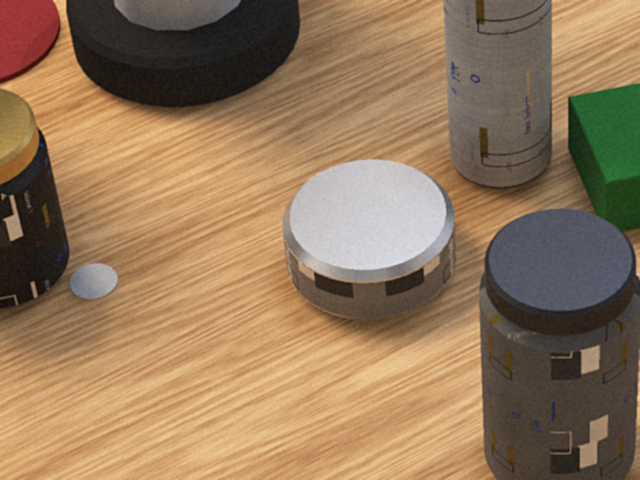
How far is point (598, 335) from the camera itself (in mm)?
909

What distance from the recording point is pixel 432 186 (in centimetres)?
108.9

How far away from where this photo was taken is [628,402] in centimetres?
95.3

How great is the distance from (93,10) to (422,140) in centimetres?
19.8

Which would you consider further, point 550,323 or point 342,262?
point 342,262

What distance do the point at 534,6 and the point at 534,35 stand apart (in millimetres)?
18

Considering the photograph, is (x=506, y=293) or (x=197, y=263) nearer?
(x=506, y=293)

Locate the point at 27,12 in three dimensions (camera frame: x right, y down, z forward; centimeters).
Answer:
(-16.8, -13.0, 125.9)

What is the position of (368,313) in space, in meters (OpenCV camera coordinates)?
(0.024, 0.036, 1.068)

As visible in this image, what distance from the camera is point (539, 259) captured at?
918mm

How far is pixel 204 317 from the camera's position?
1086mm

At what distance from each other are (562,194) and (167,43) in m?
0.229

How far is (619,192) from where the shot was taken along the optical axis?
1085 millimetres

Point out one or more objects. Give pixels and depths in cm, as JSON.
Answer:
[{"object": "jar", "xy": [559, 348], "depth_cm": 90.8}, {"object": "can", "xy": [369, 239], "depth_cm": 106.6}]

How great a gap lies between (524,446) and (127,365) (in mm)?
215

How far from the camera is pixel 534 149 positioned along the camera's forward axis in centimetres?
111.7

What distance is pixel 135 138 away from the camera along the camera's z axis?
1.182m

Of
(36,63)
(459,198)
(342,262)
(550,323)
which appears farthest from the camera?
(36,63)
